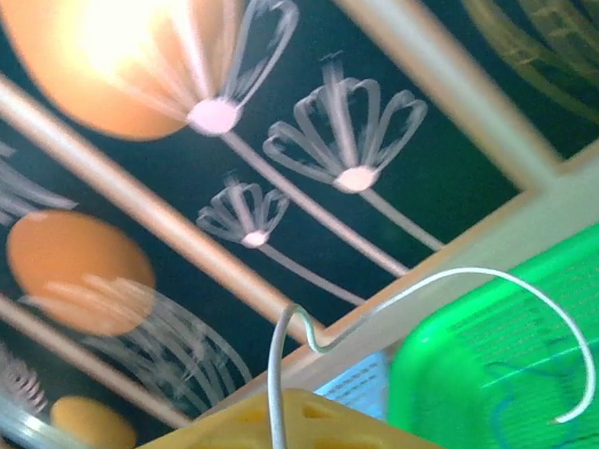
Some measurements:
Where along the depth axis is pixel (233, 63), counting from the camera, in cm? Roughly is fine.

47 centimetres

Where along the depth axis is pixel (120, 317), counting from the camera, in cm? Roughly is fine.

68 centimetres

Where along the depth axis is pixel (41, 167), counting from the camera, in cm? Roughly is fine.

56 centimetres

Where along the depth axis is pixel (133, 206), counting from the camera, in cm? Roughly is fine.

57 centimetres

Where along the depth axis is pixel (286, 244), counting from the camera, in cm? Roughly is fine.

57 centimetres

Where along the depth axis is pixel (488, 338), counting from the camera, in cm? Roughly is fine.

47 centimetres

